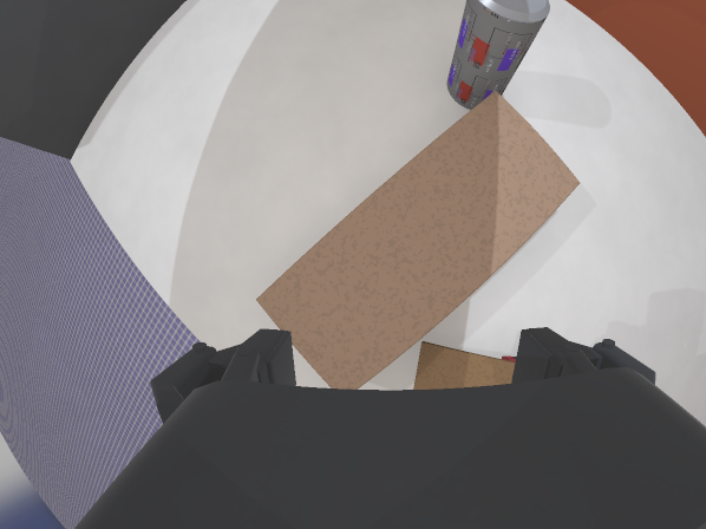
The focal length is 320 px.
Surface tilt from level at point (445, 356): 31°
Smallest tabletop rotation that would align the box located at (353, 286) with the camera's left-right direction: 41°
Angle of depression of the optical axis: 82°
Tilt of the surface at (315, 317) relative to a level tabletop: 0°
